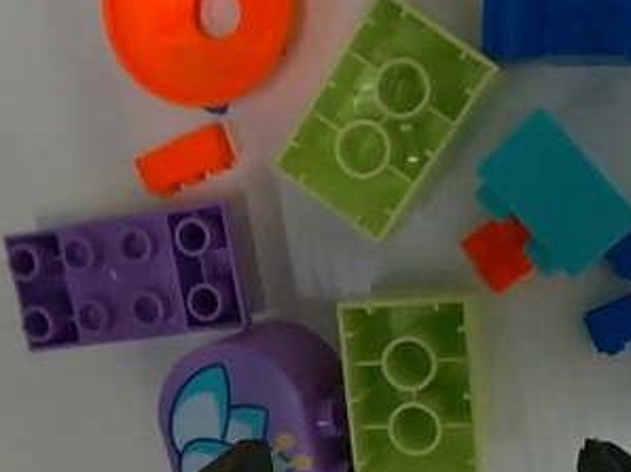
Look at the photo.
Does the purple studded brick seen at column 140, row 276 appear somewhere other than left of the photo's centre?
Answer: No
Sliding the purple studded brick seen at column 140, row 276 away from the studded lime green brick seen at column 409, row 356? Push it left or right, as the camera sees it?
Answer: Left
